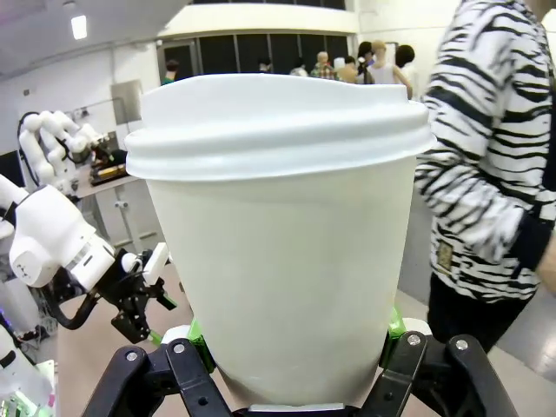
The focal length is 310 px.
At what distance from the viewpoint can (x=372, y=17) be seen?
5.965 metres

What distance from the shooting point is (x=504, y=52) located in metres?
0.347

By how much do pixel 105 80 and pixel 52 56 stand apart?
124.7cm

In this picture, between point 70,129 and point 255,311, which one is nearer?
point 255,311

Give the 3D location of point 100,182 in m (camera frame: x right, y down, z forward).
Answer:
(-1.217, -0.221, 1.916)

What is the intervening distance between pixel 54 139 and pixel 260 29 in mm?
5056

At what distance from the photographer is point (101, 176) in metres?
1.955

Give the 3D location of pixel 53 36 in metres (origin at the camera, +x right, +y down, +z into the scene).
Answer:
(-3.234, -2.562, 3.164)

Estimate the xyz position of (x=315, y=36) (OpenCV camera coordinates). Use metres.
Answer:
(0.836, -3.996, 6.279)

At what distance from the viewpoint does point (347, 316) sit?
3.08 inches

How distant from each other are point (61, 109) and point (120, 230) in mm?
3466

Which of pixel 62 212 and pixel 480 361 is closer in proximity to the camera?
pixel 480 361

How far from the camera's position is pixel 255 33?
19.028 feet

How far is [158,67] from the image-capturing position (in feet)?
18.243

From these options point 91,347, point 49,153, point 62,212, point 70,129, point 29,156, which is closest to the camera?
point 62,212

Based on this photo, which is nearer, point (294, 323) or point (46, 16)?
point (294, 323)

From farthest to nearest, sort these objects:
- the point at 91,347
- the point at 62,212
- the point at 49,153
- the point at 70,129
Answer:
the point at 49,153 > the point at 70,129 > the point at 91,347 > the point at 62,212

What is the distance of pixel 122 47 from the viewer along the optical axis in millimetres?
5043

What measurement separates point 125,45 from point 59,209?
247.31 inches

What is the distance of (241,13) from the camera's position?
553.7 cm

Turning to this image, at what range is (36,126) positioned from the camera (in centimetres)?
151.9

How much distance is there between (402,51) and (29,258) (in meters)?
3.642

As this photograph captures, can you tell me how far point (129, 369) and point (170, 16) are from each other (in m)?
5.351
